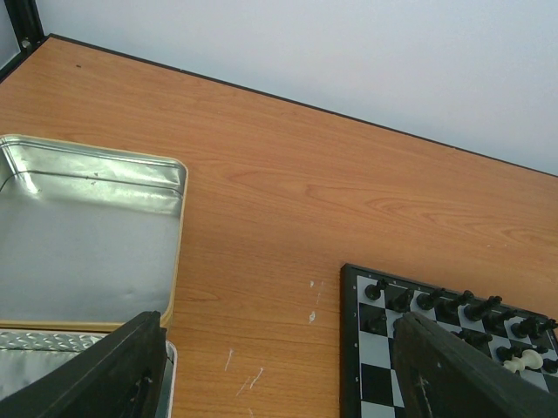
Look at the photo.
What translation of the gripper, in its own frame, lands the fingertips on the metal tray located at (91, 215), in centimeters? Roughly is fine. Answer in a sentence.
In the gripper's own frame, the offset from the fingertips to the metal tray located at (91, 215) is 20 centimeters to the left, 9 centimeters down and 25 centimeters forward.
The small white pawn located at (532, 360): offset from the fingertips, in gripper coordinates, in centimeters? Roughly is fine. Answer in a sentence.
The fingertips will meet the small white pawn located at (532, 360) after a gripper-frame move of 27 centimeters to the right, 23 centimeters down and 19 centimeters forward.
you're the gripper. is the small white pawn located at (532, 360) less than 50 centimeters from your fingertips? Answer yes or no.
Yes
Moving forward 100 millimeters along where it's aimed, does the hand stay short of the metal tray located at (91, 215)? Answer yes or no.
Yes
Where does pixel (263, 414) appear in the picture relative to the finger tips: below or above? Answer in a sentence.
In the picture, pixel (263, 414) is below the finger tips.
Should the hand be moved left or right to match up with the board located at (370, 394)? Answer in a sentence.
Relative to the gripper, the board located at (370, 394) is on the right.
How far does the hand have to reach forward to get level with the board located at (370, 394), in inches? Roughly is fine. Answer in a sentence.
Along where the gripper points, the separation between its tips and the board located at (370, 394) is 6 inches.
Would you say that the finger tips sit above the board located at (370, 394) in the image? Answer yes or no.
Yes.
